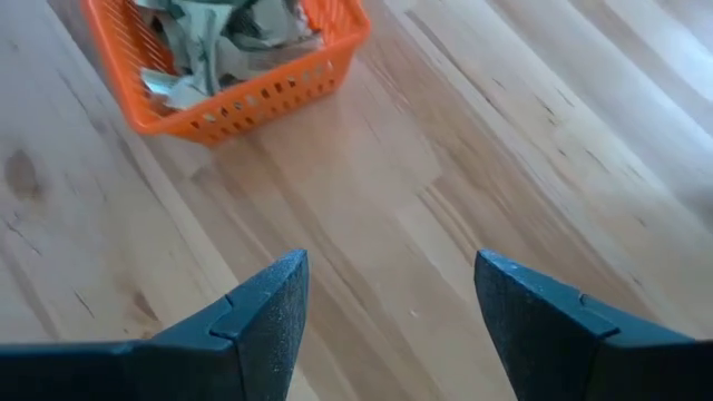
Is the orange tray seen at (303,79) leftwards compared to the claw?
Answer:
yes
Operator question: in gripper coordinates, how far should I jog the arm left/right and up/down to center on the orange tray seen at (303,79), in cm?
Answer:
4.0 cm left / 4.9 cm up.
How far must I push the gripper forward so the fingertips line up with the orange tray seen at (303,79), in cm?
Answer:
Approximately 9.6 cm.
